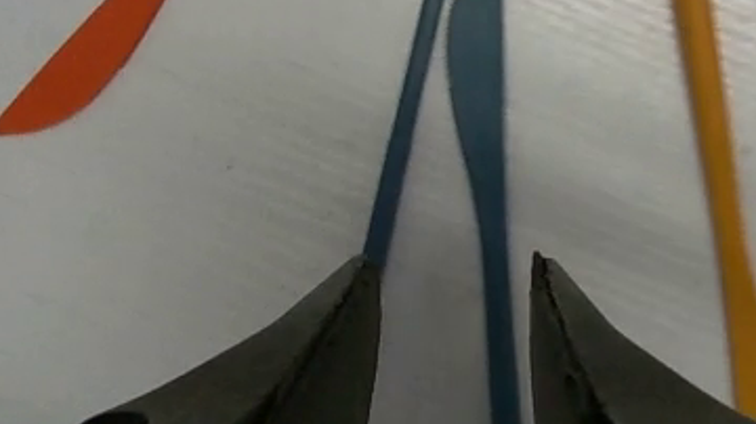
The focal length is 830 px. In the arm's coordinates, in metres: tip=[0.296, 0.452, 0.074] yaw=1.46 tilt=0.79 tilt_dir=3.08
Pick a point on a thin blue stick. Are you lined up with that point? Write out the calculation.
Thin blue stick: at (433, 1)
Spot straight below the gripper: (475, 230)
Offset right in the image ~ -0.010 m
Offset up in the image ~ 0.056 m
Image right, in the arm's axes = (cos(yaw), sin(yaw)) = (cos(1.46), sin(1.46)) = (0.111, 0.994)
Image up, in the arm's axes = (-sin(yaw), cos(yaw)) = (-0.994, 0.111)
Move = offset right * image right + offset up * image up = -0.010 * (0.111, 0.994) + 0.056 * (-0.994, 0.111) = (-0.057, -0.004) m
Goal = tip + move = (0.296, 0.452) + (-0.057, -0.004) = (0.239, 0.448) m
Distance to move = sqrt((-0.057)**2 + (-0.004)**2) = 0.057 m
Lined up (within 0.02 m)? 0.057 >= 0.02, so no
